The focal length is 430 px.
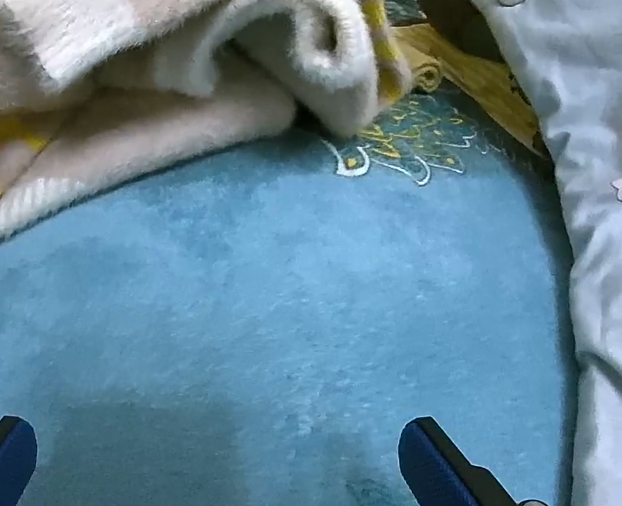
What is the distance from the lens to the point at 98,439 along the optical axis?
0.141 metres

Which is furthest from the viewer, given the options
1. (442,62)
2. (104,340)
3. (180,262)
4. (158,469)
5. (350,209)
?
(442,62)

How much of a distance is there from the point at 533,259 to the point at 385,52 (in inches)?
6.54

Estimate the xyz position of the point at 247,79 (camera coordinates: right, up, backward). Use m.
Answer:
(-0.036, 0.112, -0.259)

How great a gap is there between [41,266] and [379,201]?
0.200 meters

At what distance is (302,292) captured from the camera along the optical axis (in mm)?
208

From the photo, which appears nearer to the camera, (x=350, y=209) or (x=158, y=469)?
(x=158, y=469)

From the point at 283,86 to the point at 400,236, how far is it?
12.5 cm

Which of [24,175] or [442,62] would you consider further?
[442,62]

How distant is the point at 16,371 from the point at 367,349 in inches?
6.29

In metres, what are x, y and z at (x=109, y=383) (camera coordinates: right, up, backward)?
(-0.083, -0.054, -0.159)

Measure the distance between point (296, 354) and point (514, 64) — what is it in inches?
11.31

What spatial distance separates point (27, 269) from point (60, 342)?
0.054 meters

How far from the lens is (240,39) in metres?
0.252

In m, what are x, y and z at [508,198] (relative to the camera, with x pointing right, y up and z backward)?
(0.149, 0.042, -0.295)

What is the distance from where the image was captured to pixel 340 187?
268mm

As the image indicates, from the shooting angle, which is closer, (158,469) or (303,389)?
(158,469)

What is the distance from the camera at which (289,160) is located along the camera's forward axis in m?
0.280

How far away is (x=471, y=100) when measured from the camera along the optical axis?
16.18 inches

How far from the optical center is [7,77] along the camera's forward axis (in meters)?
0.167

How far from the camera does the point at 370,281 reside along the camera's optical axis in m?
0.219

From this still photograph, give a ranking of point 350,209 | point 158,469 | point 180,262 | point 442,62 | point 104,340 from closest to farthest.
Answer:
point 158,469, point 104,340, point 180,262, point 350,209, point 442,62

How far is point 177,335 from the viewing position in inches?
7.10
